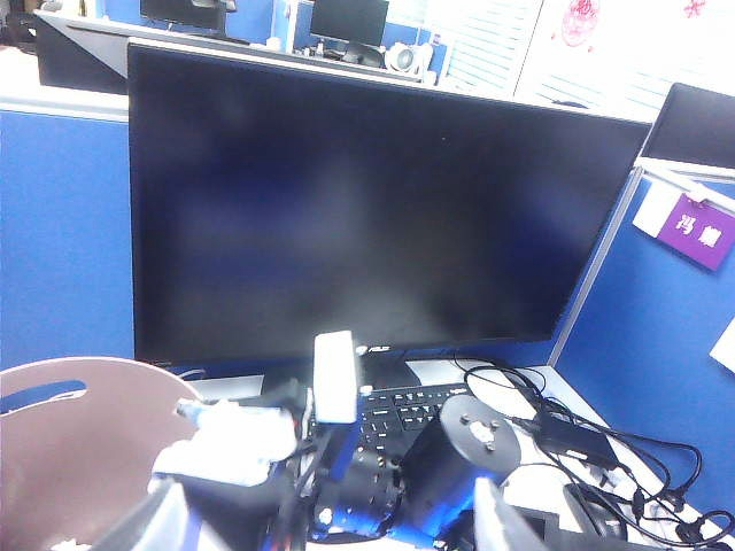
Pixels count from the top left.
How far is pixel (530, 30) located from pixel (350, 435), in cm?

344.1 cm

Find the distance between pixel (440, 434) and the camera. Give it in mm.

323 mm

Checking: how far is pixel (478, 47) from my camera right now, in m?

3.646 m

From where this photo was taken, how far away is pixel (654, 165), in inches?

37.2 in

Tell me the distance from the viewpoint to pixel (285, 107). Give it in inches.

20.5 in

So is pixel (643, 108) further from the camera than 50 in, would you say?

yes

